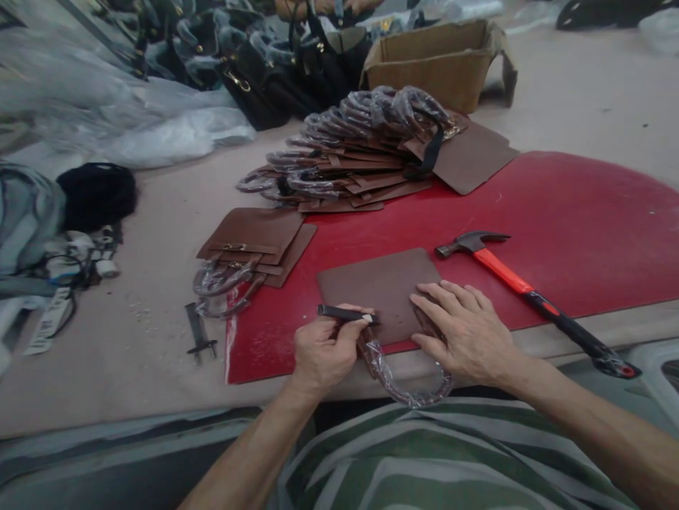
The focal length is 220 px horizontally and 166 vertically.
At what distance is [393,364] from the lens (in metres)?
0.301

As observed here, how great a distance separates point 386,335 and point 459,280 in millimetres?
150

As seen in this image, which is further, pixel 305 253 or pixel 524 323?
pixel 305 253

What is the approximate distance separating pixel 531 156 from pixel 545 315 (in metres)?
0.397

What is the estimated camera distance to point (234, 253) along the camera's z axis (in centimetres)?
43.9

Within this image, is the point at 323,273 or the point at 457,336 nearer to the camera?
the point at 457,336

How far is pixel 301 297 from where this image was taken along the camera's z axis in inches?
14.67

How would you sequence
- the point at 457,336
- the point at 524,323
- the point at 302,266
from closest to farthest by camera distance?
the point at 457,336 → the point at 524,323 → the point at 302,266

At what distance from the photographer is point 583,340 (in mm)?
233

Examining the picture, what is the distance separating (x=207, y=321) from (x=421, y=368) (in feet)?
1.253

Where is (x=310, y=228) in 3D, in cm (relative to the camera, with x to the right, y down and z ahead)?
(-5.3, -6.7, 44.0)

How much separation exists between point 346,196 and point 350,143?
0.188 m

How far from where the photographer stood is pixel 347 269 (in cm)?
37.4

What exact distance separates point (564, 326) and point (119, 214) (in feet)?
3.252

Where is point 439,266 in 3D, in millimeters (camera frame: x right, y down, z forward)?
(156, 23, 333)

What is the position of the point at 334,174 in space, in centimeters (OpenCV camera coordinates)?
(-0.8, -20.8, 44.4)

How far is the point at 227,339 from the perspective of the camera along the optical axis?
14.68 inches

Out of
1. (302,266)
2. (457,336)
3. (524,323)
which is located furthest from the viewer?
(302,266)

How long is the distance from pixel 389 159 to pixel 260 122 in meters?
0.487

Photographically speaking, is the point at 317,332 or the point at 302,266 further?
the point at 302,266

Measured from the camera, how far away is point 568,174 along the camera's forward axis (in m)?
0.356

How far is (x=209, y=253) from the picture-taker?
0.462 metres

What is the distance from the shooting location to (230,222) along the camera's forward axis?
1.655ft
